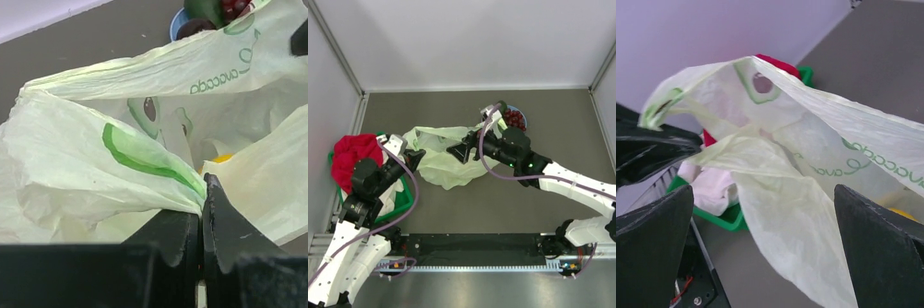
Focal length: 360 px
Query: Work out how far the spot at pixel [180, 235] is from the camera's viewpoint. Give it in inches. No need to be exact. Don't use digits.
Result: three inches
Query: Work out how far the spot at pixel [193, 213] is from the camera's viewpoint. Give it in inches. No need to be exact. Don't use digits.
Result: four inches
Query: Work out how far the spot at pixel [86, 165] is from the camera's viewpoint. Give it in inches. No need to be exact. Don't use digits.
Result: five inches
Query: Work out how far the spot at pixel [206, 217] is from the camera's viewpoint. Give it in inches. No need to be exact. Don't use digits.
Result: four inches
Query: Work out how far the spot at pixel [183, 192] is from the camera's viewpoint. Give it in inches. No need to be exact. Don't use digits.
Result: four inches
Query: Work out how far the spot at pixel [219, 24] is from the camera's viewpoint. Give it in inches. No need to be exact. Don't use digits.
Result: twenty-two inches
